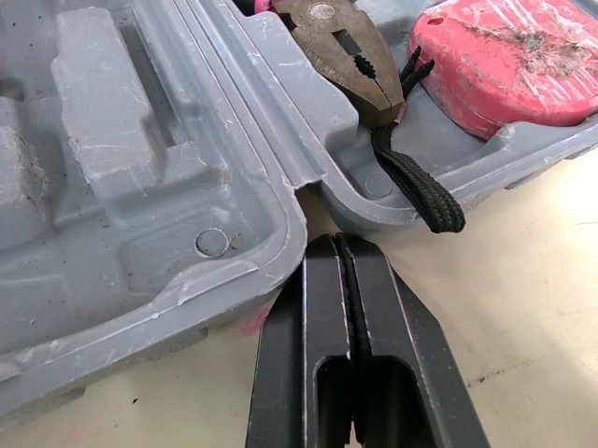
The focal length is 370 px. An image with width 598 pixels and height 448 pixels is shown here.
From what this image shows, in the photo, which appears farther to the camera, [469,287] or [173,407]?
[469,287]

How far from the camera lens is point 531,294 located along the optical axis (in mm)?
103

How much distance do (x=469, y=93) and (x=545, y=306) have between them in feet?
0.215

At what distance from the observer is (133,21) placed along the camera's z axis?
0.114 meters

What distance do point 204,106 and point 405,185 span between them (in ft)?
0.192

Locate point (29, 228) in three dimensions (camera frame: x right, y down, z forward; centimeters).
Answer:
(-6.4, 0.1, 8.4)

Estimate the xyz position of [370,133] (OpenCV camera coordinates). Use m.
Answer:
(0.020, -0.026, 0.105)

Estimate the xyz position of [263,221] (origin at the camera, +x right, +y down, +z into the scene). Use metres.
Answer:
(-0.009, 0.000, 0.084)

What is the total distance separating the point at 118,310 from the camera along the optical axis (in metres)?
0.083

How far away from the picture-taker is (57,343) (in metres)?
0.064

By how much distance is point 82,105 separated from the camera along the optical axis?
95 millimetres

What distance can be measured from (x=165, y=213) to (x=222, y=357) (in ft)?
0.126

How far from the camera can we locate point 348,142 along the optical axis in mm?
101

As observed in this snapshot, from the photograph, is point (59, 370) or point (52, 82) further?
point (52, 82)

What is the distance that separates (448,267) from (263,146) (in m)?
0.061

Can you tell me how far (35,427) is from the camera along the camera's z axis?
7.6cm

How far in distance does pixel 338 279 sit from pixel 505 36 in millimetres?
97

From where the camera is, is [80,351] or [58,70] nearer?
[80,351]

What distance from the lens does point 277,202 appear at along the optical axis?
0.083 metres

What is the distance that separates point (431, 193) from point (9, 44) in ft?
0.435

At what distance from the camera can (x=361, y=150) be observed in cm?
10.3
